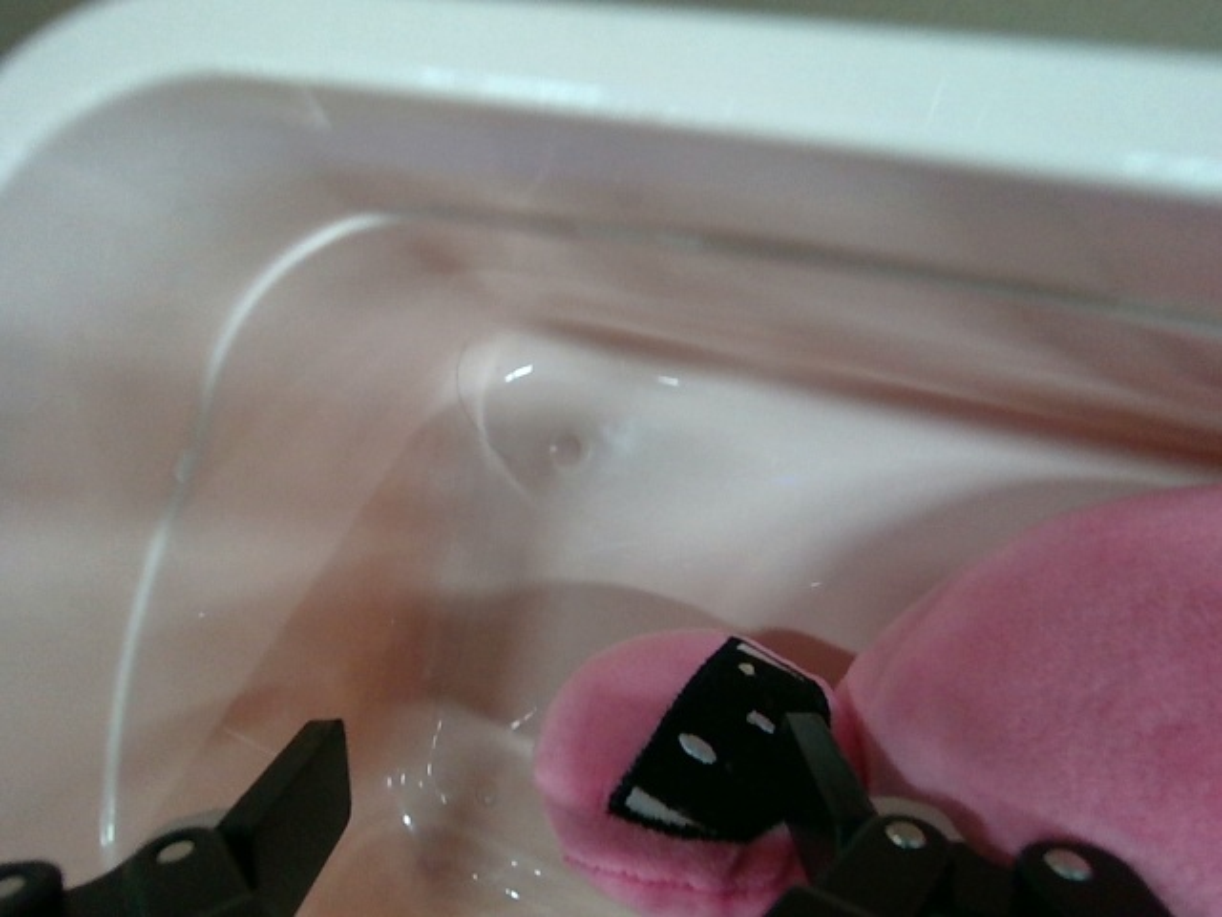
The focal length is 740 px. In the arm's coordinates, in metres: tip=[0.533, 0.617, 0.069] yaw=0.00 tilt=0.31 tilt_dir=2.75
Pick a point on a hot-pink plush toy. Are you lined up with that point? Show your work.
Hot-pink plush toy: pixel (1041, 702)
Where the gripper would land: (567, 730)
Offset right in the image ≈ 0.090 m
Offset up in the image ≈ 0.019 m
Image right, in the arm's axes = (cos(yaw), sin(yaw)) = (cos(0.00), sin(0.00)) = (1.000, 0.000)
Image up, in the arm's axes = (-sin(yaw), cos(yaw)) = (0.000, 1.000)
Move = offset right × image right + offset up × image up = 0.090 × (1.000, 0.000) + 0.019 × (0.000, 1.000) = (0.090, 0.019) m
Target = tip + move = (0.533, 0.617) + (0.090, 0.019) = (0.623, 0.636) m
Length of the move = √(0.090² + 0.019²) = 0.092 m
Lined up (within 0.02 m)? 0.092 ≥ 0.02, so no
